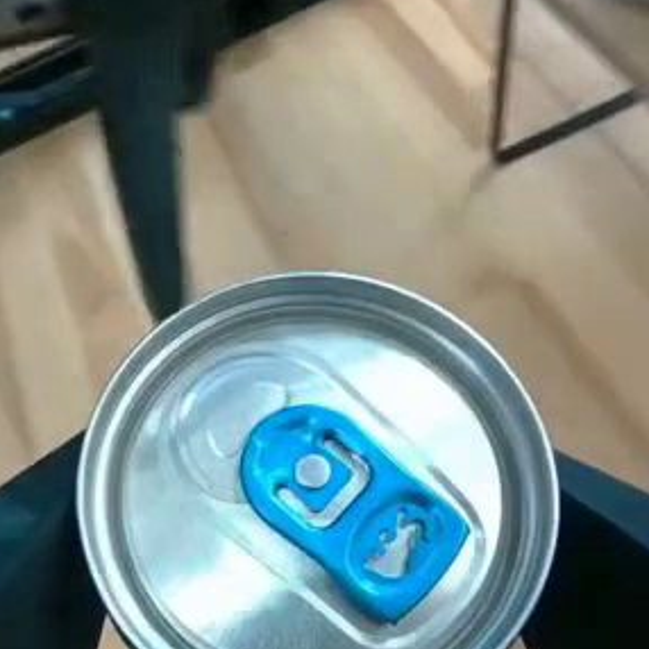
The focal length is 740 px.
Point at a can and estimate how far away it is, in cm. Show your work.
Pixel: (321, 491)
Edge pixels: (116, 627), (516, 381)
Span in the image = √((516 − 116)² + (627 − 381)²) = 470 px
Actual span ≈ 5.1 cm
Depth = focal length × actual span ÷ span in the image = 740 × 5.1 ÷ 470 = 8.0 cm
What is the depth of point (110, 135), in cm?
13.7
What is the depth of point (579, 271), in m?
0.422
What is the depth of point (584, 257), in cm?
42.6
